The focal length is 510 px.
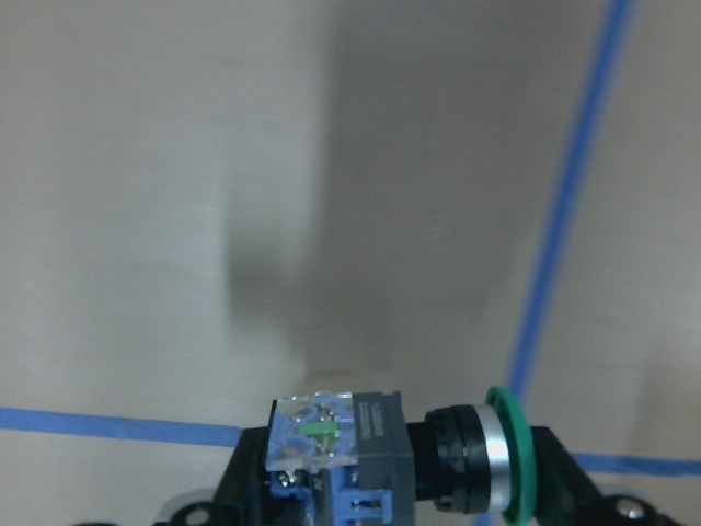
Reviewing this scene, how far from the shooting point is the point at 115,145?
0.193 m

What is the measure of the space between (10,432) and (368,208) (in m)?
0.177

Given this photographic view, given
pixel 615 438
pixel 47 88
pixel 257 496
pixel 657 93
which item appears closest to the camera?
pixel 257 496

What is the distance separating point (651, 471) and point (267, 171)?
0.231m

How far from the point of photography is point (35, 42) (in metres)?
0.183

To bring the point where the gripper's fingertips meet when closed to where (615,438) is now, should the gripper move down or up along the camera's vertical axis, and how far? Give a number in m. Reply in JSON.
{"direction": "down", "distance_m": 0.025}

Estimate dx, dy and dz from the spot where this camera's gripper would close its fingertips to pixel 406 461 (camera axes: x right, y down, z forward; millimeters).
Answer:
(1, -8, -32)

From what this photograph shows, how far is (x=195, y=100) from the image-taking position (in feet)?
0.629

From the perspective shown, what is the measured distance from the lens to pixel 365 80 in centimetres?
19.5

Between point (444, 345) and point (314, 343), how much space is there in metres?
0.056

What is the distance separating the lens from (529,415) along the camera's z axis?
0.234m

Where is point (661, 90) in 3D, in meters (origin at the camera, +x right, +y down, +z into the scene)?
(0.125, -0.071, 0.207)

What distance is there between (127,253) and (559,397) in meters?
0.198

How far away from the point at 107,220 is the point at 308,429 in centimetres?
11.9

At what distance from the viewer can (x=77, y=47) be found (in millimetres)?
184

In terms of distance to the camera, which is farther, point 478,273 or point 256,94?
point 478,273

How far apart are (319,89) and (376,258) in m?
0.070

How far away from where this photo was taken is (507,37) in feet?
0.644

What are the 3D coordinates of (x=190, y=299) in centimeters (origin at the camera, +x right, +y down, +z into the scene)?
(-6.7, 1.4, 20.8)

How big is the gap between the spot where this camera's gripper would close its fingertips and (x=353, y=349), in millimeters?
64

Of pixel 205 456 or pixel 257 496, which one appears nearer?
pixel 257 496

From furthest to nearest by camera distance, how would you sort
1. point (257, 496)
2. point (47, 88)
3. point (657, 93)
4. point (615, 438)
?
1. point (615, 438)
2. point (657, 93)
3. point (47, 88)
4. point (257, 496)

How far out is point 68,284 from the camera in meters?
0.202

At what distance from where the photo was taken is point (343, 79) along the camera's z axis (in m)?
0.194

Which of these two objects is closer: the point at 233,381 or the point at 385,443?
the point at 385,443

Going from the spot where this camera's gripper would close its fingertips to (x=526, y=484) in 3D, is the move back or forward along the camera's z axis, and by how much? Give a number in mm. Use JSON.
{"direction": "back", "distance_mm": 26}

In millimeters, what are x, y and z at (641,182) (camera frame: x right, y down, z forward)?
(122, -35, 214)
